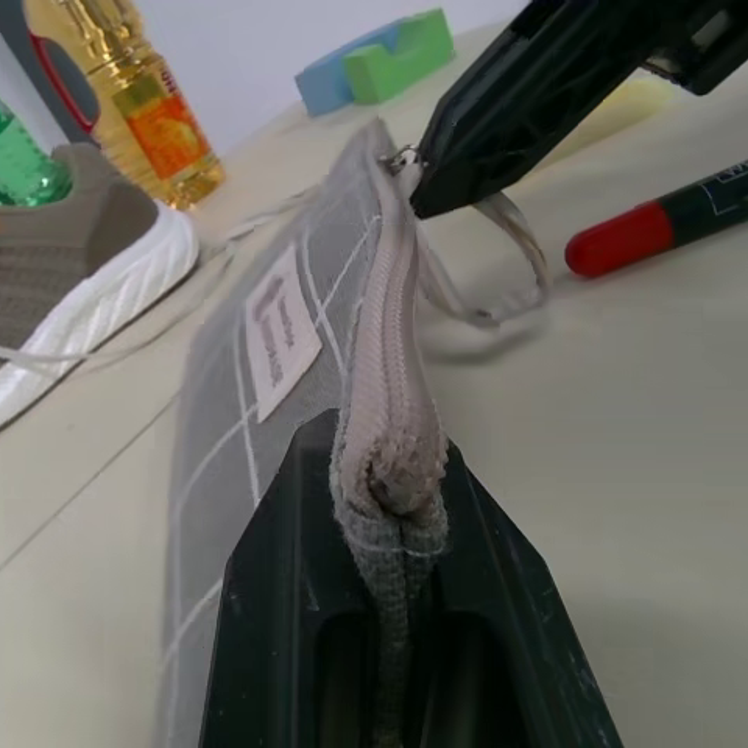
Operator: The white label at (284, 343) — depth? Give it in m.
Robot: approx. 0.159 meters
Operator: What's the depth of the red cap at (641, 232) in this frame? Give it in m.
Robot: approx. 0.202 meters
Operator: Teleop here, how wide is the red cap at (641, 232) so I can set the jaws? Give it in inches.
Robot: approx. 0.6 inches
